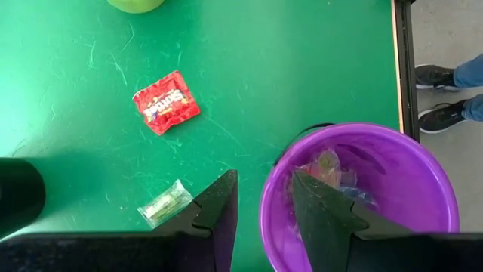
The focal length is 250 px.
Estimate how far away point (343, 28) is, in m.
0.343
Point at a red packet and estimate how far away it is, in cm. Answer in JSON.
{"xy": [164, 102], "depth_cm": 35.0}
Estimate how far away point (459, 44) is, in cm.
112.8
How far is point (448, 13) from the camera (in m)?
1.133
